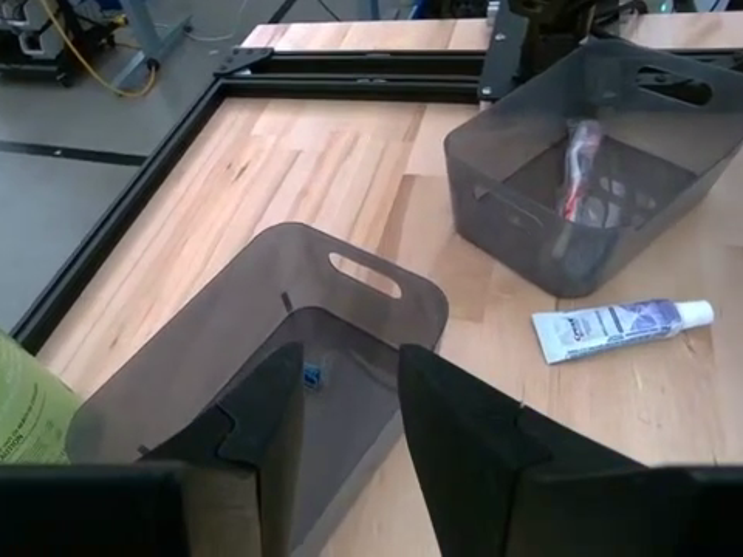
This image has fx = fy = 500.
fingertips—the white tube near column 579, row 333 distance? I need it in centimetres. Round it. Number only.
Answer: 27
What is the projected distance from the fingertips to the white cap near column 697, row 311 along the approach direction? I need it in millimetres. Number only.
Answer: 190
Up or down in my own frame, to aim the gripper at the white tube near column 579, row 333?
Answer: down
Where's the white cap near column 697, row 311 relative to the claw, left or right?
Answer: right
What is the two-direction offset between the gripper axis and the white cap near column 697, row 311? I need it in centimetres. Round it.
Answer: right: 23, down: 7
